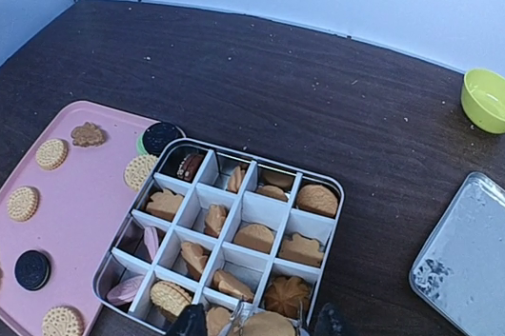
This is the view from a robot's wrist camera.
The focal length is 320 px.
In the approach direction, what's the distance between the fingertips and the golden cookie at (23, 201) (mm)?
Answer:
209 millimetres
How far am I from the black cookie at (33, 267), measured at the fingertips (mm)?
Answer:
314 millimetres
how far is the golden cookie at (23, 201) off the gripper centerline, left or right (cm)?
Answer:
left 29.1 centimetres
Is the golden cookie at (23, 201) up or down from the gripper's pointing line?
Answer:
down
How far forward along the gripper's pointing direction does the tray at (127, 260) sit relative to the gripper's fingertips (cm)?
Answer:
12.9 centimetres
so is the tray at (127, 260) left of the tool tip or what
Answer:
yep
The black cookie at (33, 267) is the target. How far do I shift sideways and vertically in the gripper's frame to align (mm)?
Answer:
left 242 millimetres / down 145 millimetres
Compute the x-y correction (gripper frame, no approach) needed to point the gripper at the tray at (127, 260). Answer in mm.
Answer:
left 113 millimetres / down 105 millimetres
